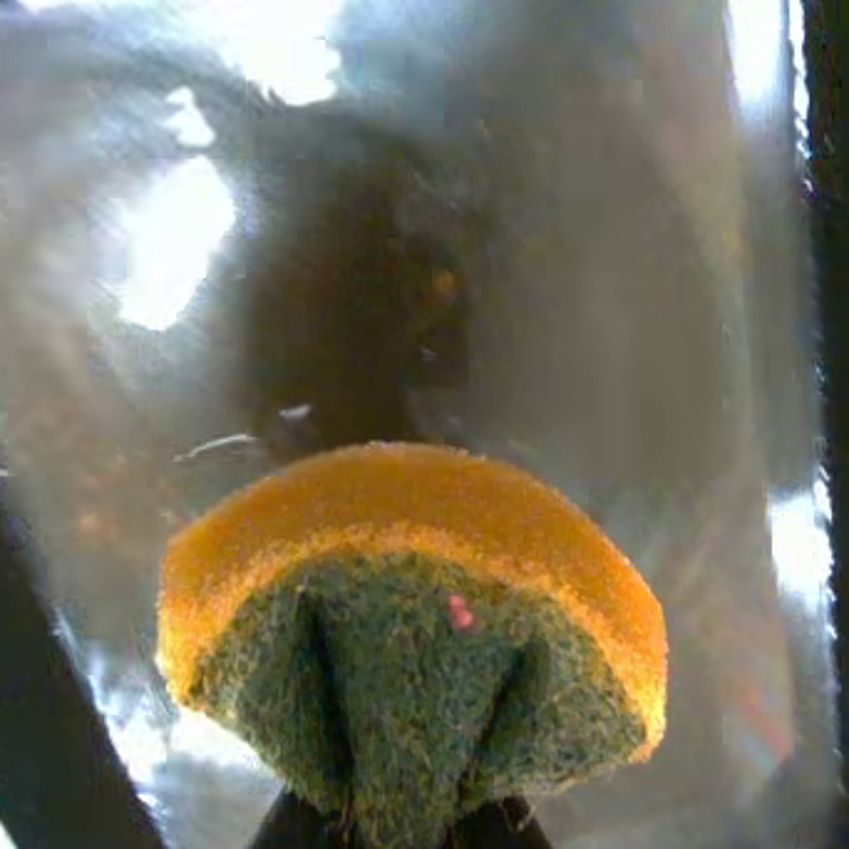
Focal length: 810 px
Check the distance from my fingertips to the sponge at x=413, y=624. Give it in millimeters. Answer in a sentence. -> Measured from the fingertips, the sponge at x=413, y=624 is 30 mm away.
